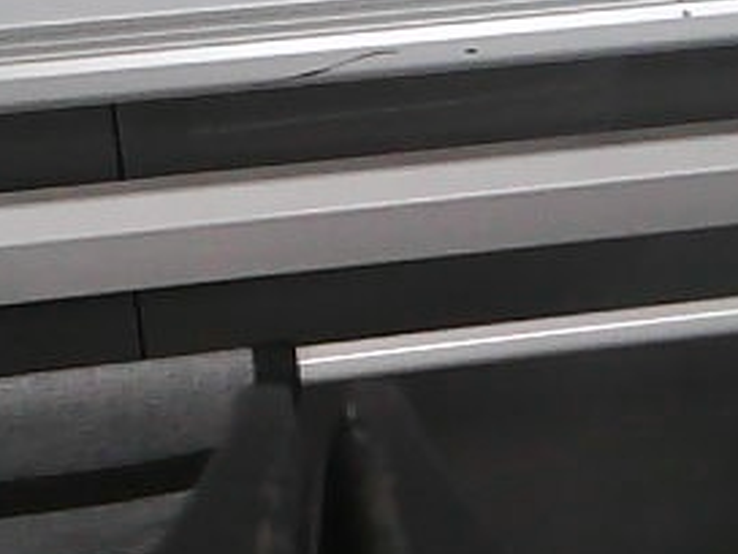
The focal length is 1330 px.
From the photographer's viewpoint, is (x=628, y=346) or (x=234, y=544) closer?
(x=234, y=544)

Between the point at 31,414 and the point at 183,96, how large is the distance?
0.102 m

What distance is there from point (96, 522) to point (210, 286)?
8.0 centimetres

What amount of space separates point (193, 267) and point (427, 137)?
6.4 cm

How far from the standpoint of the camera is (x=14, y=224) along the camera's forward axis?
0.306 m

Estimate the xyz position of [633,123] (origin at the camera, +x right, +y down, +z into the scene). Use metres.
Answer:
(0.065, -0.038, 0.329)

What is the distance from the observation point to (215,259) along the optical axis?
0.318 metres

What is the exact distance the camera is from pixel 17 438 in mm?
346

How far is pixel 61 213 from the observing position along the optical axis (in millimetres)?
309

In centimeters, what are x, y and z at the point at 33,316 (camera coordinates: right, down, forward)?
(-8.2, 0.9, 32.8)

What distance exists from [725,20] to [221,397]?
157mm

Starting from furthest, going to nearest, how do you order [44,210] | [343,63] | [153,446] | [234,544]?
[153,446] > [44,210] > [343,63] > [234,544]

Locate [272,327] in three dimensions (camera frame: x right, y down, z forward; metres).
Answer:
(-0.025, 0.013, 0.347)

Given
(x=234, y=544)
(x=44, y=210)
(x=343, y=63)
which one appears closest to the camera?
(x=234, y=544)

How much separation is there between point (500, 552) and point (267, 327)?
26.0 cm

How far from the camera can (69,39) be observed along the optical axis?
0.904 ft

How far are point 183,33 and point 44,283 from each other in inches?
2.84

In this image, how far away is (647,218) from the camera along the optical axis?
333mm

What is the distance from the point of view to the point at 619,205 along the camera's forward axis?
1.074 feet

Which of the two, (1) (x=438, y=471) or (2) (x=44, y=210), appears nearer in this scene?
(1) (x=438, y=471)

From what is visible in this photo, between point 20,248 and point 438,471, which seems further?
point 20,248

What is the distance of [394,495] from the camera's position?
0.310ft

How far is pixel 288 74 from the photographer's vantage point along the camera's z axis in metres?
0.287
